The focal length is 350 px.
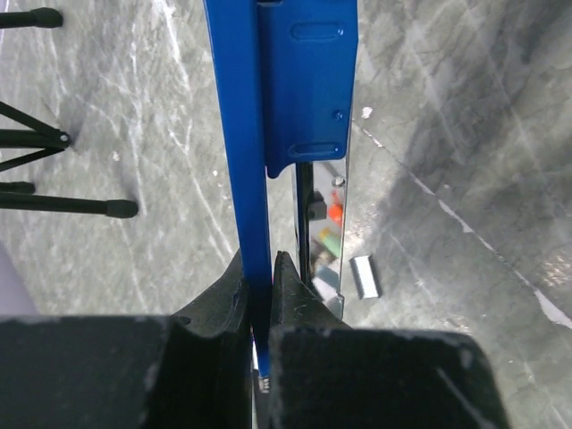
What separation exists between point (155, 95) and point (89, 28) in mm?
119

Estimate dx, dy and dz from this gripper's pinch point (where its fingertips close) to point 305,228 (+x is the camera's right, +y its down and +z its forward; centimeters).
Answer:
(1.3, -1.4, -2.9)

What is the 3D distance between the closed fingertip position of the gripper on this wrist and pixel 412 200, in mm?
94

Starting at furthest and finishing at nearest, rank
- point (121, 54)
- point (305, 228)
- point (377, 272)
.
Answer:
point (121, 54)
point (377, 272)
point (305, 228)

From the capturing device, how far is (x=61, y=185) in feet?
1.36

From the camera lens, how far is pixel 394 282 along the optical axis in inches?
8.22

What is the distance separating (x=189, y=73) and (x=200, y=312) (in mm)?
242

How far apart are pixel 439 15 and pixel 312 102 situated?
13.6cm

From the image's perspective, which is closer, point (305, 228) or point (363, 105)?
point (305, 228)

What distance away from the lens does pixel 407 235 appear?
20.1 centimetres

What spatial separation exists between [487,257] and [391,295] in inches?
2.26

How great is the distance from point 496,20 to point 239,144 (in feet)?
0.51

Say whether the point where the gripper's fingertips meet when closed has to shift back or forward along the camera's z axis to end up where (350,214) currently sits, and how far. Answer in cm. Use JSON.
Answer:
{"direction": "forward", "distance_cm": 6.8}

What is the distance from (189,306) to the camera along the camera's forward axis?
8.6 cm

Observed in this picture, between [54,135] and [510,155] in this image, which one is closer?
[510,155]

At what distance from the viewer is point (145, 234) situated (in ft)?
1.11

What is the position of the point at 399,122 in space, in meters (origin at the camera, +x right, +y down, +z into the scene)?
(0.064, -0.052, 0.193)

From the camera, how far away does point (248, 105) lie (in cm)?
7.6

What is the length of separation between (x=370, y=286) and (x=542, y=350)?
91 mm

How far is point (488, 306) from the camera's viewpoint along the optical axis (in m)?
0.18

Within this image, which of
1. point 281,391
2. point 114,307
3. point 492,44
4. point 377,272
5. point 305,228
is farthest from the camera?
point 114,307

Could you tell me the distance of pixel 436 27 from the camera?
0.18 metres

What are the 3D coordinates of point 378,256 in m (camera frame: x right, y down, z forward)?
(0.057, 0.024, 0.212)

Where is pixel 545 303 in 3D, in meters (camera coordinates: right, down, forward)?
(0.127, 0.042, 0.169)

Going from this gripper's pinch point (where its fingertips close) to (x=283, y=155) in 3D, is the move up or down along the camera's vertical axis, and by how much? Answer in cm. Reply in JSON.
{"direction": "up", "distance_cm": 3.4}

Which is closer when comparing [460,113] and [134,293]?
[460,113]

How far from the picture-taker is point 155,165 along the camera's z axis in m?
0.31
